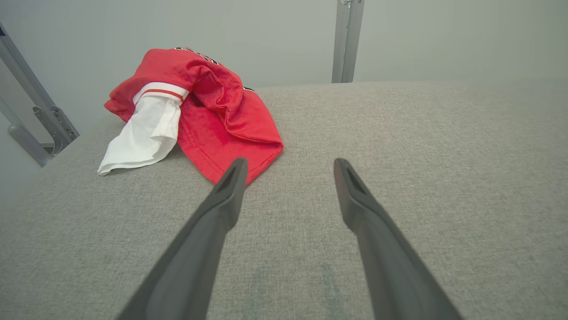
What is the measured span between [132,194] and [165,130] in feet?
0.237

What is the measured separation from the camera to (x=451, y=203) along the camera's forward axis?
0.599ft

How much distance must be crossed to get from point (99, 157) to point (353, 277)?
322mm

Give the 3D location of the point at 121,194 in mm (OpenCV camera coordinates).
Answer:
(-166, 42, 218)

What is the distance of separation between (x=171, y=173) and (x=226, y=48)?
20.95 inches

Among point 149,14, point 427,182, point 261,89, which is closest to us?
point 427,182

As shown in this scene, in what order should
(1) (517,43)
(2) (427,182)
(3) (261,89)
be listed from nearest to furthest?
(2) (427,182) < (3) (261,89) < (1) (517,43)

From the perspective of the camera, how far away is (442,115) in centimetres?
28.5

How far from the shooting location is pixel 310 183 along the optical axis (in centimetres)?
20.9

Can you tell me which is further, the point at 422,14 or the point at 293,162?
the point at 422,14

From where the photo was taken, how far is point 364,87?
1.266ft

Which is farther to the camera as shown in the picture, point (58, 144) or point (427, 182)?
point (58, 144)

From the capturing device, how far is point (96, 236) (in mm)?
183

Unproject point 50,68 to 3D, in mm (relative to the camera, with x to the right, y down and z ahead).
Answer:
(-745, -273, 651)

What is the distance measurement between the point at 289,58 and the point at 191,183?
56.4 centimetres

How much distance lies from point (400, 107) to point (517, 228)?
0.640ft

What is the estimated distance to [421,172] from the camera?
209 mm

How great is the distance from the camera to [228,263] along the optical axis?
16.1cm

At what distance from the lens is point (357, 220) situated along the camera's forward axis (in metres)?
0.080

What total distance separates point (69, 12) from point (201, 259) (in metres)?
0.869

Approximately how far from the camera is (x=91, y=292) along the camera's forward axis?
150 millimetres

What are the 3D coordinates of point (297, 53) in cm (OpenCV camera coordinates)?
(4.3, -30.5, 66.1)

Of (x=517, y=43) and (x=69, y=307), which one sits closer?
(x=69, y=307)
